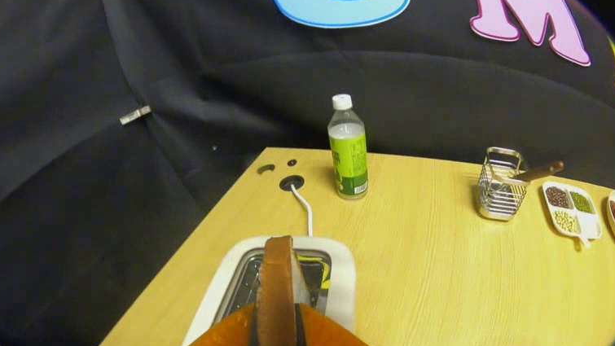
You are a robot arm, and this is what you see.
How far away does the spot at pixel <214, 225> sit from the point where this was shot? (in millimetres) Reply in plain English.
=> From the viewpoint of this photo, the spot at pixel <214, 225> is 508 millimetres away.
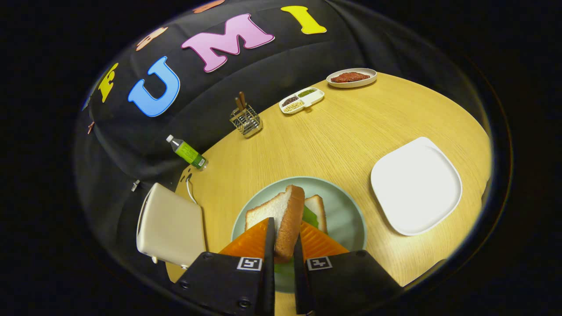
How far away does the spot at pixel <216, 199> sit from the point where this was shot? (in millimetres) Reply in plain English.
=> From the viewpoint of this photo, the spot at pixel <216, 199> is 338 millimetres away.
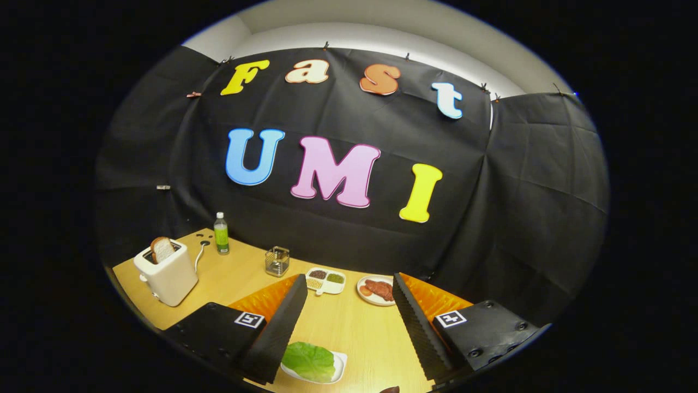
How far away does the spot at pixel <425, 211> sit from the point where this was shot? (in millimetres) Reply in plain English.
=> From the viewpoint of this photo, the spot at pixel <425, 211> is 805 millimetres away.
